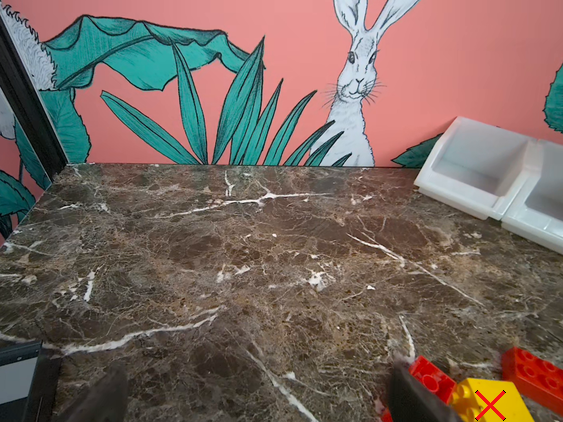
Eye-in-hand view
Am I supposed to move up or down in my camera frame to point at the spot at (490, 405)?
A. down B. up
A. down
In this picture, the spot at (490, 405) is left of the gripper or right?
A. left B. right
B. right
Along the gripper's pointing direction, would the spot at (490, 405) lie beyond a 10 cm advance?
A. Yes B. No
B. No
